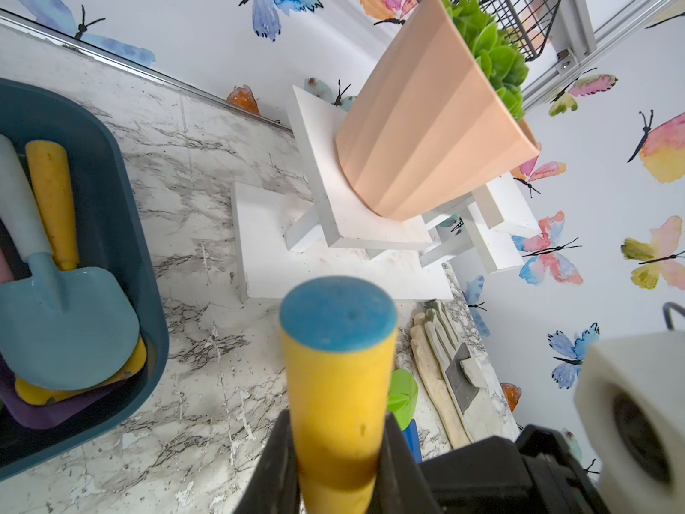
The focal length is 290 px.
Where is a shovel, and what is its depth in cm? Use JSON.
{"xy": [64, 327], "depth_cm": 20.2}
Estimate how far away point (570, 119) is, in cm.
61.6
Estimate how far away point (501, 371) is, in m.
0.73
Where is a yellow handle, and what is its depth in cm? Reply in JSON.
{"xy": [44, 152], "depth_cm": 23.4}
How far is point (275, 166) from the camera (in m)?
0.46
